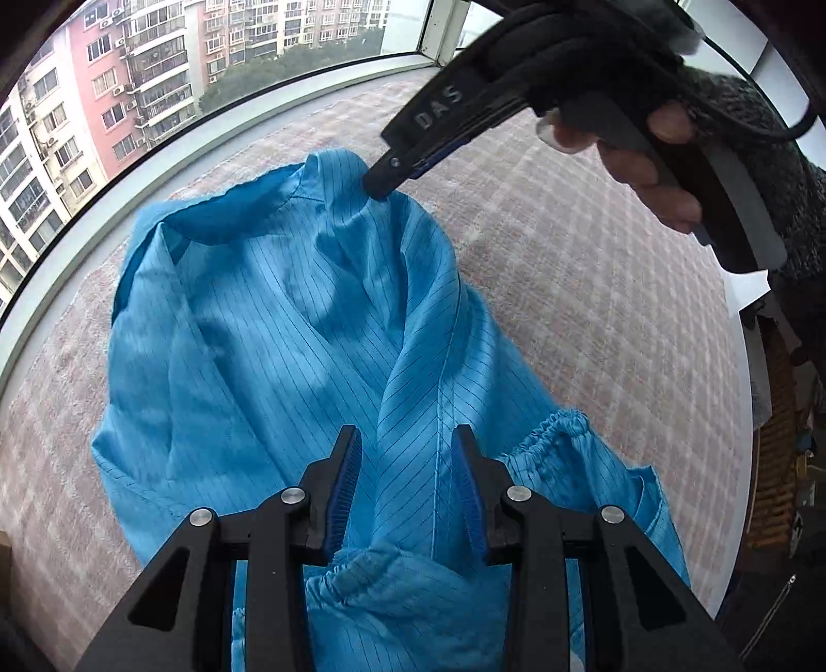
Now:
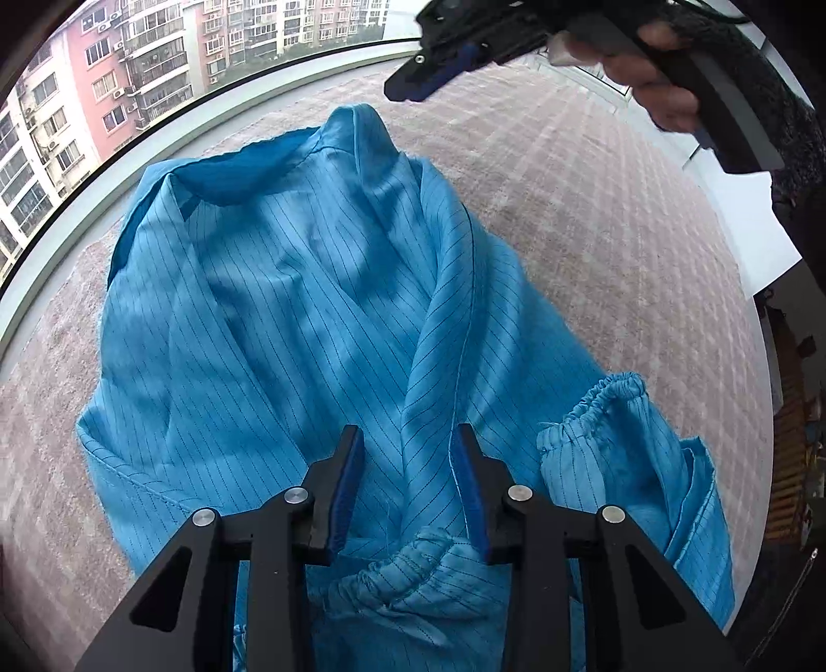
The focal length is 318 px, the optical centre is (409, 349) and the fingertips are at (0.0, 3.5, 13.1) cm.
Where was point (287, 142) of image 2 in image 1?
[270, 181]
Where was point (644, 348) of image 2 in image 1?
[606, 377]
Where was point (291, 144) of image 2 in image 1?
[273, 182]
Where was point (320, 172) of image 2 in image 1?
[299, 218]
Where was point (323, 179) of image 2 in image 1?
[301, 225]
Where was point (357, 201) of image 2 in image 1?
[327, 249]
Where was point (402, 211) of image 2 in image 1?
[372, 257]
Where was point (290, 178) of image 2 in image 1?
[272, 221]
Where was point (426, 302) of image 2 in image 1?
[390, 344]
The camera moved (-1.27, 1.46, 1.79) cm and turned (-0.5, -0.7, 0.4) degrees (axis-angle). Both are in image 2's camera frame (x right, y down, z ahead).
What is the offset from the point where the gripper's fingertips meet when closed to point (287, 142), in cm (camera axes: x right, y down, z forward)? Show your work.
In image 1: (270, 181)
Lens distortion: too large to triangulate
Estimated depth ≈ 14.9 cm
Right of the camera ≈ -7.3 cm
Down from the camera ≈ -12.3 cm
Offset = (right, down, depth) - fingertips = (-7.3, -12.3, 14.9) - (0.0, 3.5, 13.1) = (-7.3, -15.8, 1.8) cm
Between the fingers? no
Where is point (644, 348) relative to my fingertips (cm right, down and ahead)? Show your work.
In image 1: (606, 377)
Lens distortion: too large to triangulate
Estimated depth ≈ 14.2 cm
Right of the camera ≈ 13.1 cm
Down from the camera ≈ -0.1 cm
Offset = (right, down, depth) - fingertips = (13.1, -0.1, 14.2) - (0.0, 3.5, 13.1) = (13.1, -3.6, 1.1) cm
Between the fingers? no
